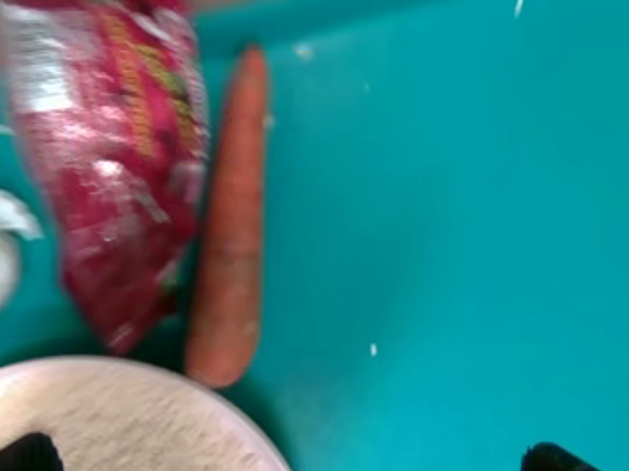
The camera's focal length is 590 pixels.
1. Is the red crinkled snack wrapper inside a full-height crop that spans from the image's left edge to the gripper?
yes
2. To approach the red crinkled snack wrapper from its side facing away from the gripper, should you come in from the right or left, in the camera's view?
left
